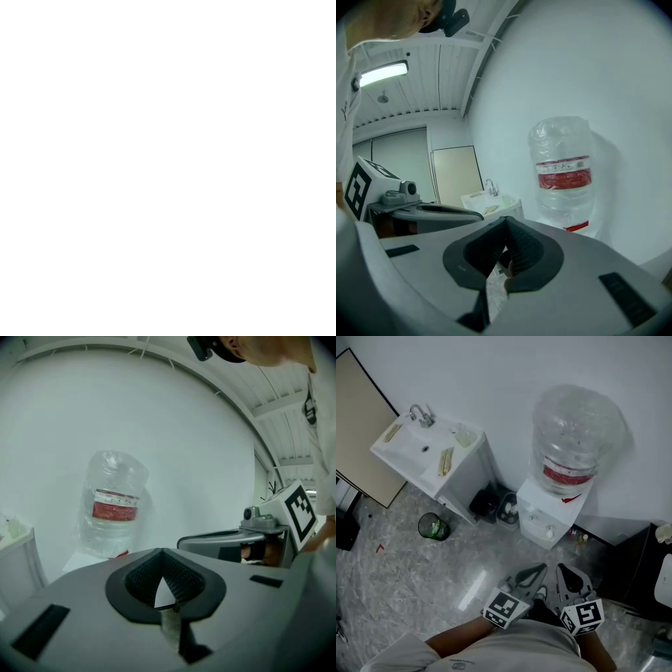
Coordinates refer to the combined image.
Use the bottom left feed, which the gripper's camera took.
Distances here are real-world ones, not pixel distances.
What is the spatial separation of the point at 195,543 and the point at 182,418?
2.970 ft

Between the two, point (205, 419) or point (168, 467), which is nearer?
point (168, 467)

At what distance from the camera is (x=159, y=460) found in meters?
0.60

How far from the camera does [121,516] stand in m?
0.33

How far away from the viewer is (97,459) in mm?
283

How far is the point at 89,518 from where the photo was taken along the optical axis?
0.28 metres

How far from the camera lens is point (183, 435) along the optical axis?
0.66m

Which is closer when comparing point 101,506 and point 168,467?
point 101,506

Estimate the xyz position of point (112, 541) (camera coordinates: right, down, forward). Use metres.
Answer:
(-0.198, 0.136, 0.309)

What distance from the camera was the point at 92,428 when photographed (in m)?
0.41

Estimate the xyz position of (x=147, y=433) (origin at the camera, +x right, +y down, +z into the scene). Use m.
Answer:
(-0.128, -0.453, 0.552)

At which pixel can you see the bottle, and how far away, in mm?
(112, 506), 300 mm

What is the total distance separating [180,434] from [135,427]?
0.33 meters

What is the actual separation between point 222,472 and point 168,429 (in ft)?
2.00

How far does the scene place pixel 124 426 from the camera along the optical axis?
488 millimetres

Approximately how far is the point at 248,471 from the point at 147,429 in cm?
130.6

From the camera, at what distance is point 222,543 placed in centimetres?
9.4

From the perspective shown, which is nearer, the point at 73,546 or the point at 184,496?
the point at 73,546
